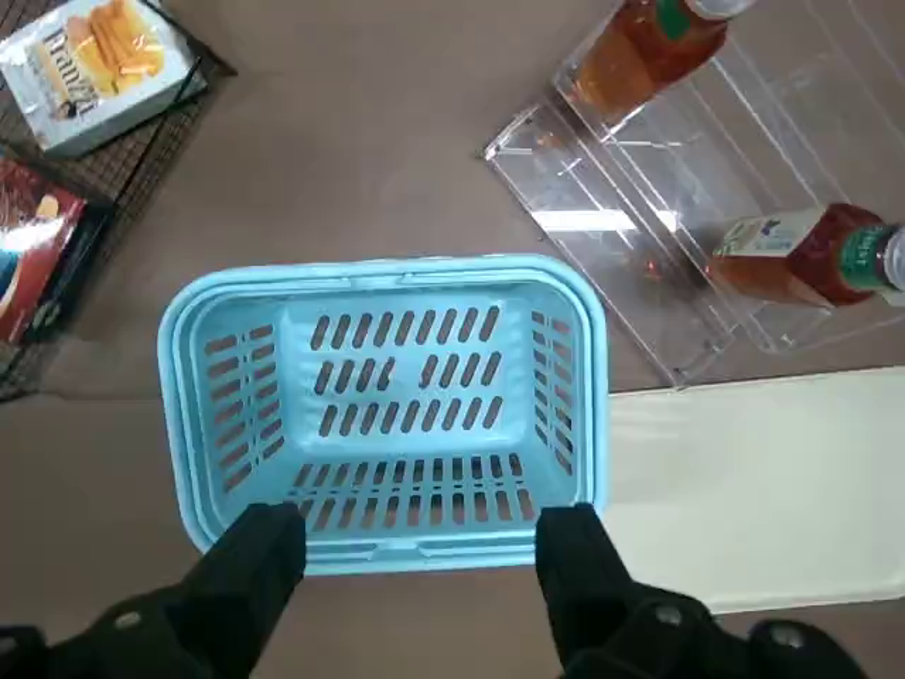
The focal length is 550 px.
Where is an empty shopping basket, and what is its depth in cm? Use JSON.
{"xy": [382, 410], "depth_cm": 57.8}
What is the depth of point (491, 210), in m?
0.55
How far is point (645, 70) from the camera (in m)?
0.34
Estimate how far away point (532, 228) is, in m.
0.55
